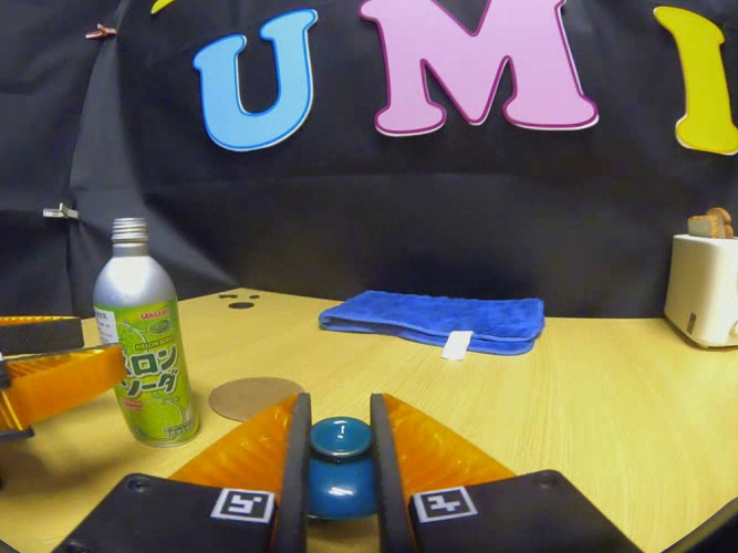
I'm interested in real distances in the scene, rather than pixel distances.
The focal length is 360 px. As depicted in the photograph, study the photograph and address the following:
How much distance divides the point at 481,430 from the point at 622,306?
0.433 metres

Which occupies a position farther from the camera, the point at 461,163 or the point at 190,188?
the point at 190,188

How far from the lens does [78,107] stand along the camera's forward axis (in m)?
0.722

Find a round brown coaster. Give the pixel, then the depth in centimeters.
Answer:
[256, 398], 34.2 centimeters

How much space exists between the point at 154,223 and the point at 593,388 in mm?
1159

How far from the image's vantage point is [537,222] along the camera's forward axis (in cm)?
54.7

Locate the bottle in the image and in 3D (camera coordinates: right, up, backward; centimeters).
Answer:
[145,350], at (-14.0, -5.7, -19.0)

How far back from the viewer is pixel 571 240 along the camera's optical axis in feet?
1.733

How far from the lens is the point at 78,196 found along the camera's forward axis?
0.775m

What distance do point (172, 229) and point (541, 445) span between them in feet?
3.531

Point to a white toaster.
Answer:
(718, 290)

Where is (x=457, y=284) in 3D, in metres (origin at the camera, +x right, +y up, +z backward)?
(0.168, -0.020, -0.659)

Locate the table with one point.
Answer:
(624, 416)

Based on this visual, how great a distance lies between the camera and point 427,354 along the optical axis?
486mm

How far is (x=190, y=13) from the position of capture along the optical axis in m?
0.655

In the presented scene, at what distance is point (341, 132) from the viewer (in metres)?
0.635

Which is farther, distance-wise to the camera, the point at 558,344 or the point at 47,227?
the point at 47,227

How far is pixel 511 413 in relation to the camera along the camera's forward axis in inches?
11.95

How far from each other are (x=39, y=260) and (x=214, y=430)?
906 millimetres

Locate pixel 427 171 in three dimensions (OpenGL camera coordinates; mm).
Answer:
(107, 208, -598)

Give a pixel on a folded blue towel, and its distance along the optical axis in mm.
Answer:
(436,321), 568 mm

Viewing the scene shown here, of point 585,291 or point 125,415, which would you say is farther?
point 585,291
